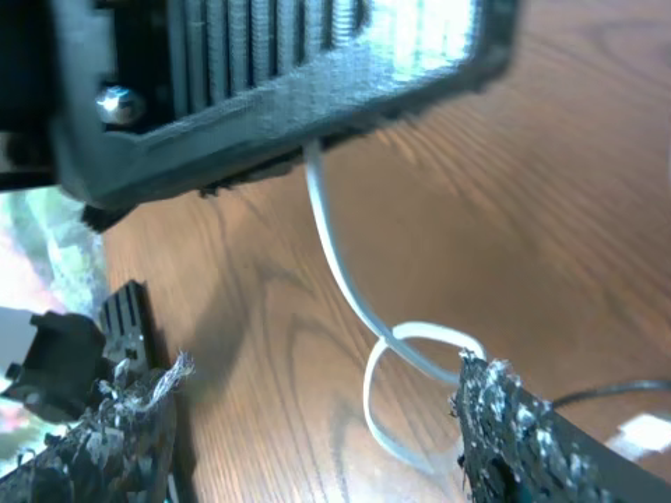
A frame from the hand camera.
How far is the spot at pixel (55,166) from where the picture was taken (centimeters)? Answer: 9.6 cm
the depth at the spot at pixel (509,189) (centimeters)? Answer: 46.5 cm
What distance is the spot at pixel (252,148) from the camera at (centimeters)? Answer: 7.7 cm
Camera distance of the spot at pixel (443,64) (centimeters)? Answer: 6.1 cm
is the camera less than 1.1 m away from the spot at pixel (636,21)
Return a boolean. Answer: True
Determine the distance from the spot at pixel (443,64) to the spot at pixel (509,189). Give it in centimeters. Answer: 43.5 cm
